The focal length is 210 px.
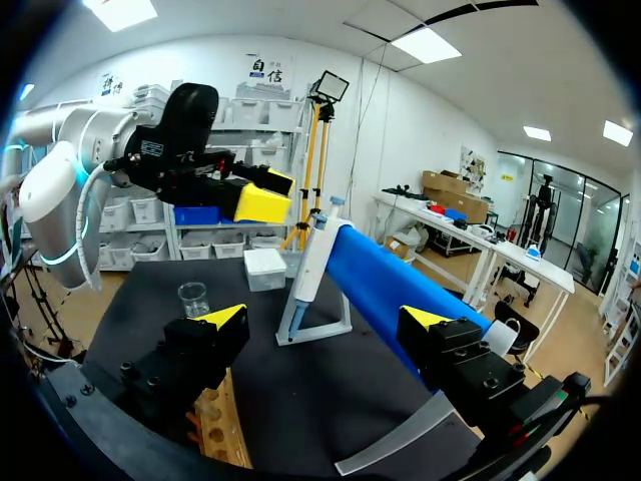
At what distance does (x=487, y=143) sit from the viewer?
11.724 feet

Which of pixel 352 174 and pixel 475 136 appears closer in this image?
pixel 352 174

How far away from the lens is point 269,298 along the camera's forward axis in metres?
0.520

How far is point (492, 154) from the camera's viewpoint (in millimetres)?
3782

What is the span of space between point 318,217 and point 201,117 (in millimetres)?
177

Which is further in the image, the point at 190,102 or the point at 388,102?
the point at 388,102

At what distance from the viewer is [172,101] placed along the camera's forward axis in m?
0.123

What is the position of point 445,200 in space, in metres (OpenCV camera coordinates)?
(1.798, -0.497, 2.771)

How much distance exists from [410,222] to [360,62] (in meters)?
2.497

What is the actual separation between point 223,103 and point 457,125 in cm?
383.8

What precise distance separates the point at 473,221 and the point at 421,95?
6.994ft

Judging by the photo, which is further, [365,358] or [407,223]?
[407,223]

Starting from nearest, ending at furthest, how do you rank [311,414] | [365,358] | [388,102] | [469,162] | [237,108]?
[311,414] < [365,358] < [237,108] < [388,102] < [469,162]

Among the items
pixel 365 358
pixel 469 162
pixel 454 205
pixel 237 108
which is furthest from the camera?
pixel 469 162

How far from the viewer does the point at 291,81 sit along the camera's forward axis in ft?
6.214

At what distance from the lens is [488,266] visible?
4.076ft

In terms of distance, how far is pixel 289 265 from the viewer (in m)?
0.658

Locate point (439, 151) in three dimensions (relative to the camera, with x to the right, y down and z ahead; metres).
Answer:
(1.945, -1.401, 3.027)

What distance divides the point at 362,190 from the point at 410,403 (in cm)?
261.8

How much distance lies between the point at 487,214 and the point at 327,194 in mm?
2906

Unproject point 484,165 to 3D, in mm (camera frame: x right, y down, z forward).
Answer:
(3698, -1585, 3688)

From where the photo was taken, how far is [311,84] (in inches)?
60.03

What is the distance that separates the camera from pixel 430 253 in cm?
292.1
